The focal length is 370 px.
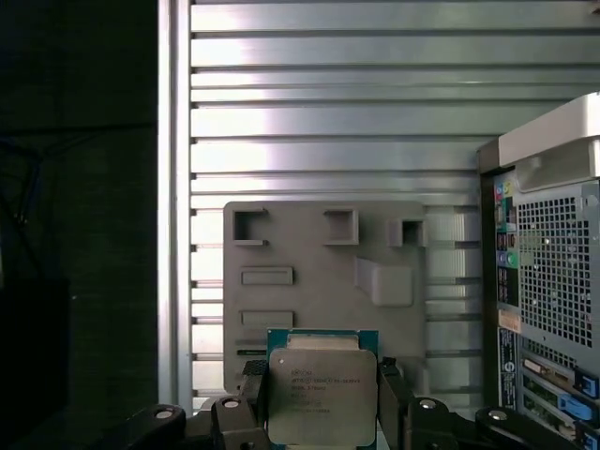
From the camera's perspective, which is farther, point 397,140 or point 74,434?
point 74,434

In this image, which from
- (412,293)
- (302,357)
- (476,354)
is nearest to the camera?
(302,357)

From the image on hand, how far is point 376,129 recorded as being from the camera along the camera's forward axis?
0.414 m

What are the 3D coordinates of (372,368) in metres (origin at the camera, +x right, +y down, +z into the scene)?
(0.029, 0.055, 0.145)

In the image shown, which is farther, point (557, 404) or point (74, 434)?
point (74, 434)

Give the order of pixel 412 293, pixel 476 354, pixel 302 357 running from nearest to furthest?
1. pixel 302 357
2. pixel 412 293
3. pixel 476 354

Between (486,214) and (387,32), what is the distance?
0.229 metres

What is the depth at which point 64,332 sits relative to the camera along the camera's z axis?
1.224m

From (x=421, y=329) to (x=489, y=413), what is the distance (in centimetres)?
30.9

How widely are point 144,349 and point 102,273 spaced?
289 mm

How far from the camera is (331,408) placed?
0.145 meters

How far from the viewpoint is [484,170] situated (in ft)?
1.264

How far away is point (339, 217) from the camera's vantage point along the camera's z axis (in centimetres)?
40.4

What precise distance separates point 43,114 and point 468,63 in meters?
1.356

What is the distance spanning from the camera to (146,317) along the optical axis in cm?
122.5

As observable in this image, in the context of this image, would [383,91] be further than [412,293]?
Yes

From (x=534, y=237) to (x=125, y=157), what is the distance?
1236mm

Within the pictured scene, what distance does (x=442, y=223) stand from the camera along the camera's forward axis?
0.411 meters

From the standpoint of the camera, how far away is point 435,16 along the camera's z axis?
41.6cm

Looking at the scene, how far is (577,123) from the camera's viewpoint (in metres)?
0.255

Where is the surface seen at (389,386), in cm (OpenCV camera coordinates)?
(3.2, 5.6, 13.0)

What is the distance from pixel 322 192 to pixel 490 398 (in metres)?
0.285

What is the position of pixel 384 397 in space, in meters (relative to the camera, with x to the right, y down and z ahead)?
(0.032, 0.063, 0.137)
